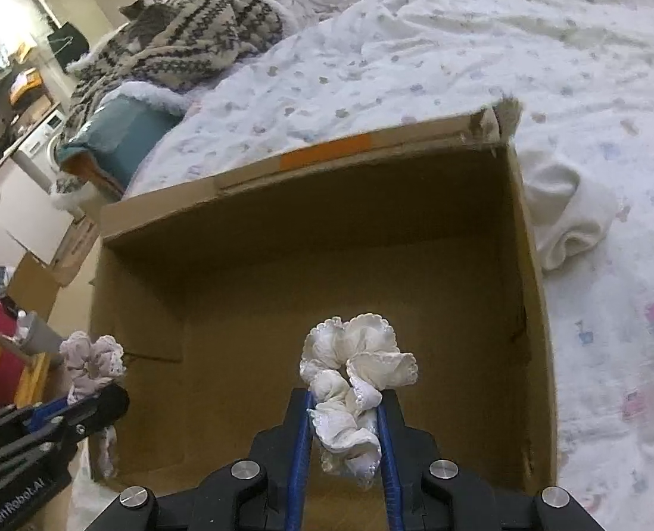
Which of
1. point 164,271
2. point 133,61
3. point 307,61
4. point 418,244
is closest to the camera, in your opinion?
point 418,244

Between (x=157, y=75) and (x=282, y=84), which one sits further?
(x=282, y=84)

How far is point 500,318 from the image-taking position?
0.22 metres

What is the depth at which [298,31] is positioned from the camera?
34.21 inches

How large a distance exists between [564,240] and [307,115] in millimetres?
461

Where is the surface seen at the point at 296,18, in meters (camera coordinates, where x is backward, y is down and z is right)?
(-0.860, -0.699, -0.093)

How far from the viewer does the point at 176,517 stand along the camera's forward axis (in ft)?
0.20

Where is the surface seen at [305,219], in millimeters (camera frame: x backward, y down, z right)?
(-231, -29, -14)

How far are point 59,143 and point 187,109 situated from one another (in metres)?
0.53

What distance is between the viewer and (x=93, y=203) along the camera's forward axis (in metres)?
0.79

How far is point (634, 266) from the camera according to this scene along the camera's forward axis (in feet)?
0.69

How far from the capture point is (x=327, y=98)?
595 mm

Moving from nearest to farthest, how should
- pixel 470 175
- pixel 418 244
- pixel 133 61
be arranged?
1. pixel 470 175
2. pixel 418 244
3. pixel 133 61

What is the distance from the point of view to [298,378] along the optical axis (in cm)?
26.0

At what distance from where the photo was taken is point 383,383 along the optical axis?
0.12 metres

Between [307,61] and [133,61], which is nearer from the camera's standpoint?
[133,61]

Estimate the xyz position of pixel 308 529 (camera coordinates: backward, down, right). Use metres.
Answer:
(-0.150, 0.132, -0.011)

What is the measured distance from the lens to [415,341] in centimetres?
23.8

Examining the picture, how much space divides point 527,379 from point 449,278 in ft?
0.32

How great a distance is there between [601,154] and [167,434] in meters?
0.49

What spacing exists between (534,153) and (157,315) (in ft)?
1.12

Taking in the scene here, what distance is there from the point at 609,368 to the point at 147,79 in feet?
2.63

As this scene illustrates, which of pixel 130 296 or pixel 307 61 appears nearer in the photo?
pixel 130 296
